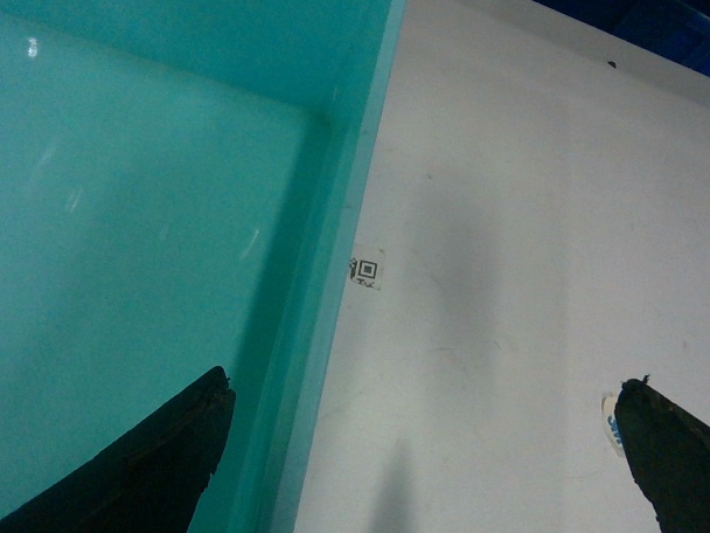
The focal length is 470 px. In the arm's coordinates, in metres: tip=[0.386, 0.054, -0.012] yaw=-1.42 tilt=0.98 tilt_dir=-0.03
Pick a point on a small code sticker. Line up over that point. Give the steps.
Small code sticker: at (366, 271)
Where the gripper would land: (349, 432)
Gap right in the image ≈ 0.004 m
Gap up in the image ≈ 0.067 m
Image right, in the arm's axes = (cos(yaw), sin(yaw)) = (cos(-1.42), sin(-1.42)) = (0.150, -0.989)
Image up, in the arm's axes = (-sin(yaw), cos(yaw)) = (0.989, 0.150)
Move = gap right × image right + gap up × image up = 0.004 × (0.150, -0.989) + 0.067 × (0.989, 0.150) = (0.067, 0.006) m
New position = tip + move = (0.386, 0.054) + (0.067, 0.006) = (0.453, 0.060) m
Distance to move = √(0.067² + 0.006²) = 0.067 m
Already lined up (within 0.02 m)? 0.067 ≥ 0.02, so no
